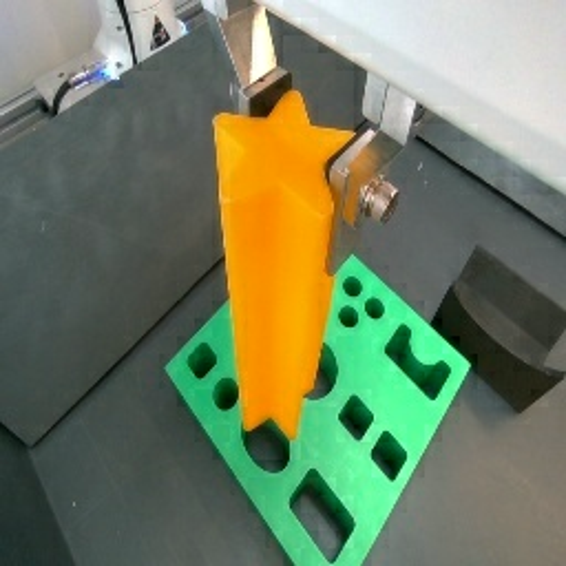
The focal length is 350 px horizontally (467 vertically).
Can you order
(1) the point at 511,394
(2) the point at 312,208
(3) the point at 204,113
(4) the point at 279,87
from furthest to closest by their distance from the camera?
(3) the point at 204,113, (1) the point at 511,394, (4) the point at 279,87, (2) the point at 312,208

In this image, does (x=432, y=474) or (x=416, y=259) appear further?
(x=416, y=259)

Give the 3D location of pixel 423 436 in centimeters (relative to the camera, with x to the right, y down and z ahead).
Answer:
(13.8, 10.7, 32.4)

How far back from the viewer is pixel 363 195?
0.368 feet

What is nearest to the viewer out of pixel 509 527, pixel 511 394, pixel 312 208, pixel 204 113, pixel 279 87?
pixel 312 208

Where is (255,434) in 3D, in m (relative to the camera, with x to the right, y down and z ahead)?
(-0.023, 0.121, 0.373)

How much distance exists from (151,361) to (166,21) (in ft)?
1.259

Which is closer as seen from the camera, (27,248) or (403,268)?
(27,248)

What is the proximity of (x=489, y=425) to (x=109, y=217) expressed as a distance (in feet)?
1.508

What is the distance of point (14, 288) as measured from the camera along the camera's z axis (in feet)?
1.135

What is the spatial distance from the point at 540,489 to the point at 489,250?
0.771 feet

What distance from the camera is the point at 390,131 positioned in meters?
0.107

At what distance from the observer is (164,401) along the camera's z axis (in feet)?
1.297

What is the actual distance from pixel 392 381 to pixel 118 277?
31.7 centimetres

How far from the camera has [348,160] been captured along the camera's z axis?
11.1 cm

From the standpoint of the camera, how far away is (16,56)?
66.0 cm

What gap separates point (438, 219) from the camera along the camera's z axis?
50.6cm

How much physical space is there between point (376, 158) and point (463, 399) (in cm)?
35.5

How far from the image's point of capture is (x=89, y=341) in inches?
15.38

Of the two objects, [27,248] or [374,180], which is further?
[27,248]

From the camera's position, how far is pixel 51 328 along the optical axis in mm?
369

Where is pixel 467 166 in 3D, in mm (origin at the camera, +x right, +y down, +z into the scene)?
(304, -141, 546)

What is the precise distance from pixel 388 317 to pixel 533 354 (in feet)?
0.606
